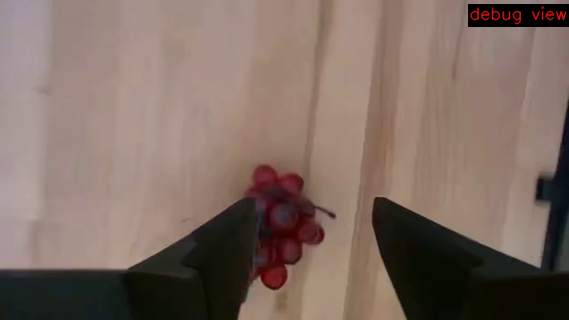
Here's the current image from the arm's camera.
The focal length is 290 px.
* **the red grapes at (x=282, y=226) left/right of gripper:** left
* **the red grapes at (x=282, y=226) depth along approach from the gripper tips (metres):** 0.063
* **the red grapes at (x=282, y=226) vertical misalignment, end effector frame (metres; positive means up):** -0.046
